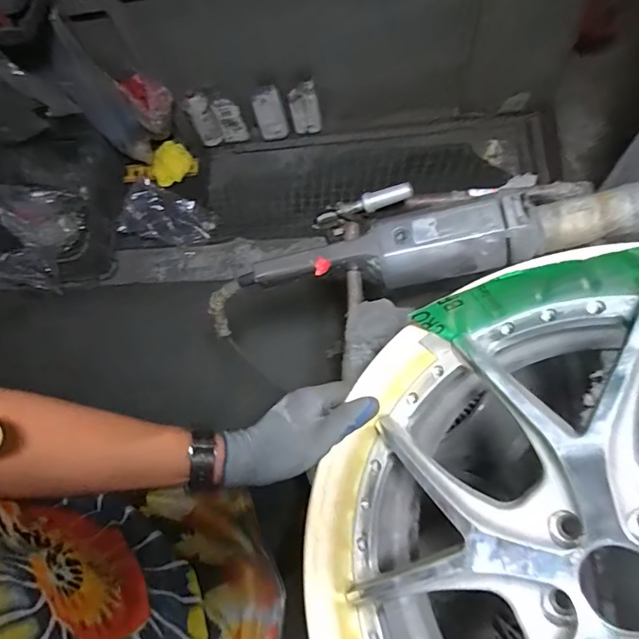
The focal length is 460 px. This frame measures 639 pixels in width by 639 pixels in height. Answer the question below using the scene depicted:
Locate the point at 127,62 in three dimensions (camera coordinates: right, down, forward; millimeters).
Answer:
(-540, -722, 1292)

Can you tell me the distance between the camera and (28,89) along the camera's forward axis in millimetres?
1200

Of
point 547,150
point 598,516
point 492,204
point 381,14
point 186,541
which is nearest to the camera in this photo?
point 598,516

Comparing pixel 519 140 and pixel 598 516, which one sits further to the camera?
pixel 519 140

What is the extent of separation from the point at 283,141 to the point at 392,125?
0.36 meters

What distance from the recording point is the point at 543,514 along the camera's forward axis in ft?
1.27

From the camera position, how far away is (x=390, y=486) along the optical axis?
1.800ft

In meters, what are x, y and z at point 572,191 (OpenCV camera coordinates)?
(0.340, -0.172, 0.618)

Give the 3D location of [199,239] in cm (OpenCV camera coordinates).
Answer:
(-38.8, -25.9, 148.5)

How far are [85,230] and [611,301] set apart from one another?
140.1 centimetres

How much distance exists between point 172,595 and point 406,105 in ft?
4.77

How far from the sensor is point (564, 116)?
56.86 inches

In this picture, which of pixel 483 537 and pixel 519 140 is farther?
pixel 519 140

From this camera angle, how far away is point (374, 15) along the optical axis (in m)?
1.21

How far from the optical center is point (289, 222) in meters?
1.35

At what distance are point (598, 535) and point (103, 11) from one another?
1466mm

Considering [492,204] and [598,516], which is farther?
[492,204]

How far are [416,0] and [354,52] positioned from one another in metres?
0.21

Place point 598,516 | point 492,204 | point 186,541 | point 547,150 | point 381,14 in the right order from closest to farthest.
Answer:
point 598,516, point 186,541, point 492,204, point 381,14, point 547,150

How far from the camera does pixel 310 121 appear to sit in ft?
4.79

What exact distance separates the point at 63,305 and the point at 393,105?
124.1 cm

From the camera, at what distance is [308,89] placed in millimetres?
1363

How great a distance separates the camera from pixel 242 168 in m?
1.59
